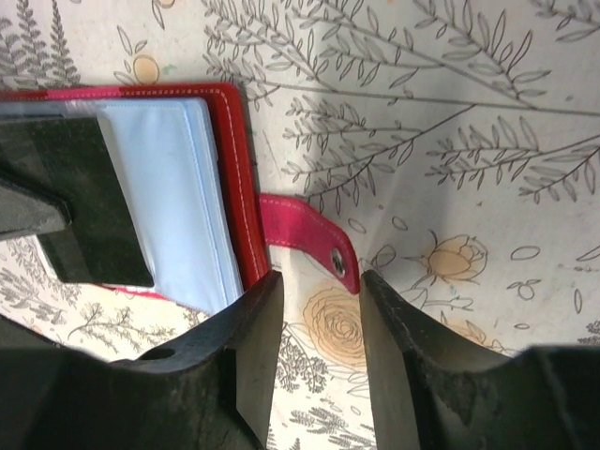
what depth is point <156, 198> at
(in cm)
Around 17.3 cm.

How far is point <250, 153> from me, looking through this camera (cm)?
15.2 cm or so.

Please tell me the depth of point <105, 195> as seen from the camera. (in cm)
Roughly 18.5 cm.

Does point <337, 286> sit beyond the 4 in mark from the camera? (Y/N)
Y

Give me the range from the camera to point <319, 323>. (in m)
About 0.172 m from the camera.

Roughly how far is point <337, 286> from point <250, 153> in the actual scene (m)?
Just about 0.061 m.

